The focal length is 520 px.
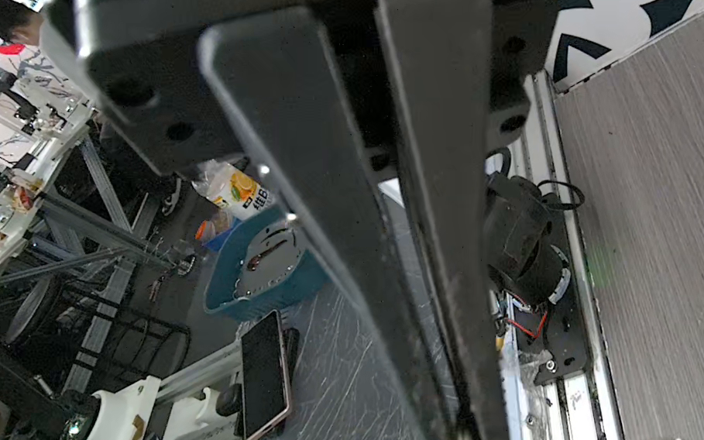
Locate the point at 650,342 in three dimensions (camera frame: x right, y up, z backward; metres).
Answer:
(0.258, -0.100, -0.406)

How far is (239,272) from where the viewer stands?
94.4 cm

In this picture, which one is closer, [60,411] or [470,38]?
[470,38]

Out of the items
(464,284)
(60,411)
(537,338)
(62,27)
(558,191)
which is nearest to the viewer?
(464,284)

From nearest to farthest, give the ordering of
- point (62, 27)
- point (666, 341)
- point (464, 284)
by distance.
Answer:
point (464, 284) < point (62, 27) < point (666, 341)

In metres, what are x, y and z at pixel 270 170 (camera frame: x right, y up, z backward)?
(-0.012, 0.008, -0.092)

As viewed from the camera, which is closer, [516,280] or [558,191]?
[516,280]

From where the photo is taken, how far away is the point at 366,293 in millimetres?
89

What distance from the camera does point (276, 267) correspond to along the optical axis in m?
0.875

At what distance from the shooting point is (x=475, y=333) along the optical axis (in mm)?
87

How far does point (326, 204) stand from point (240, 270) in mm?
878

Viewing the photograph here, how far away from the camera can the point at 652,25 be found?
0.618 metres

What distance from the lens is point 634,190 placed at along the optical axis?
0.487 meters

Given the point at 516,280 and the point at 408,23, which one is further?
the point at 516,280

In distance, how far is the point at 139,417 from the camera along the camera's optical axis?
0.928 metres

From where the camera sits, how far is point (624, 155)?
0.517m

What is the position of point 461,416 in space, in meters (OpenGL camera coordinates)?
(0.019, -0.032, -0.089)

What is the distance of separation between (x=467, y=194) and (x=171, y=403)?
945 mm

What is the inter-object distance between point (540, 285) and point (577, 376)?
0.275 ft

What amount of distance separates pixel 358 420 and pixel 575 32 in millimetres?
534

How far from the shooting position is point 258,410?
72.3cm

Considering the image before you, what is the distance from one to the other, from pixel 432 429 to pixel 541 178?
55.0cm

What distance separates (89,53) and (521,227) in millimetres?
368
